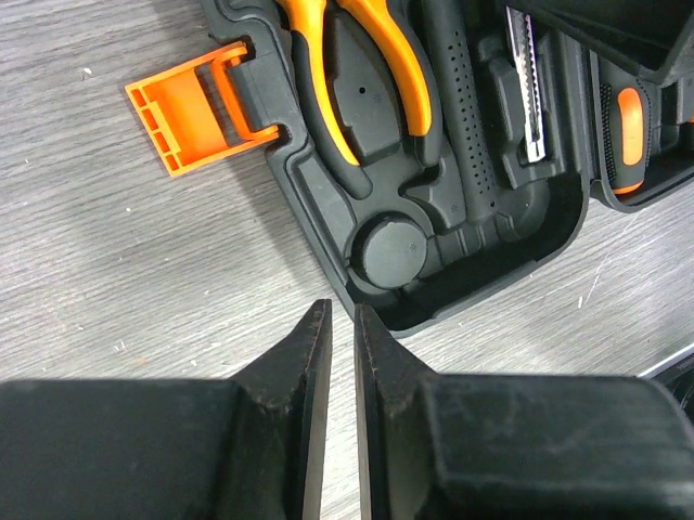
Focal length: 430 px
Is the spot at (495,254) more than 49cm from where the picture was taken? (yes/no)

No

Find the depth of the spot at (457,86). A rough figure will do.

19cm

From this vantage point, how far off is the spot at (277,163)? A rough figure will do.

16cm

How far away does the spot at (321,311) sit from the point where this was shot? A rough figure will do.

13cm

